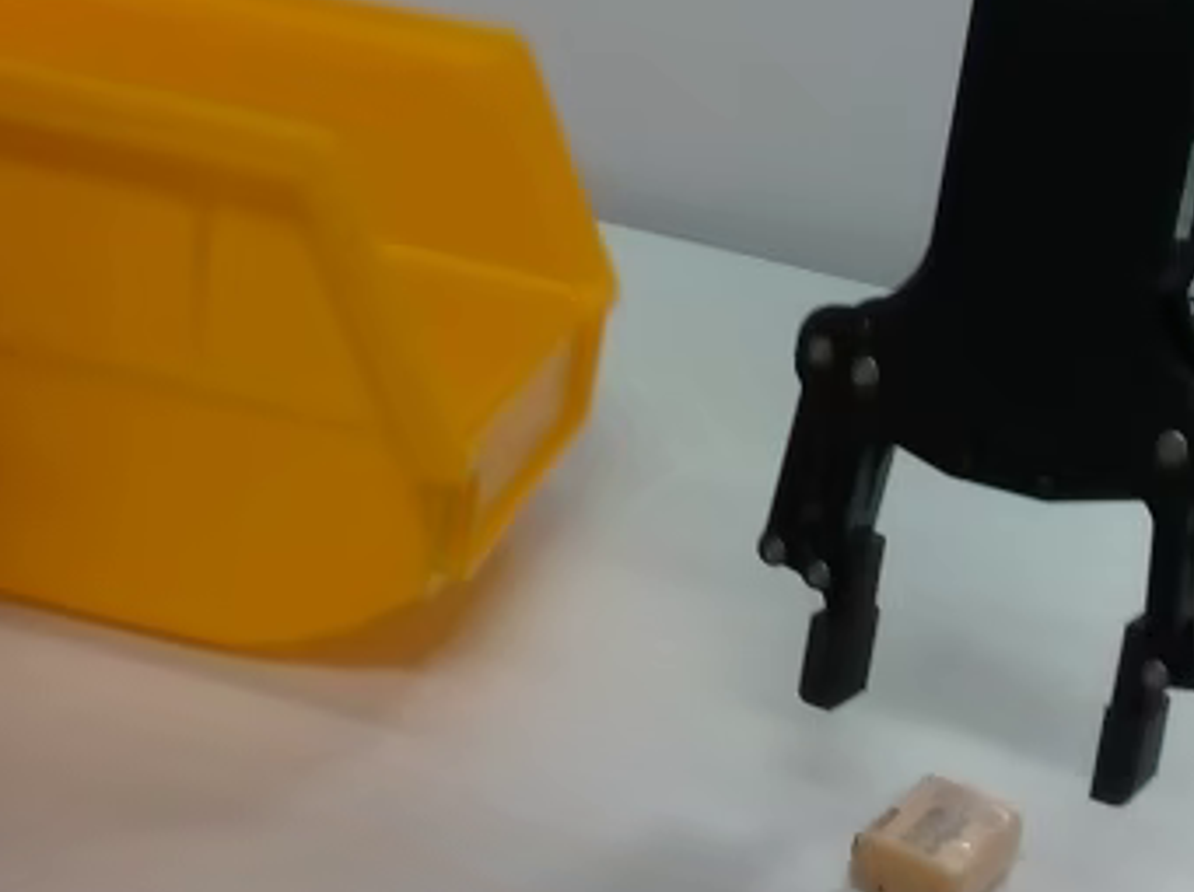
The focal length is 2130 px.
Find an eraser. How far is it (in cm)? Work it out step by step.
Pixel: (940, 844)
Edge pixels: (875, 819), (1000, 881)
Span in pixels = √((1000 - 875)² + (881 - 819)²) = 140 px
Actual span ≈ 2.7 cm
Distance = focal length × actual span / span in pixels = 2130 × 2.7 / 140 = 41.1 cm
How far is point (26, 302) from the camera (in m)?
0.432
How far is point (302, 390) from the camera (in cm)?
42.7
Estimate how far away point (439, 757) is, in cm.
43.2
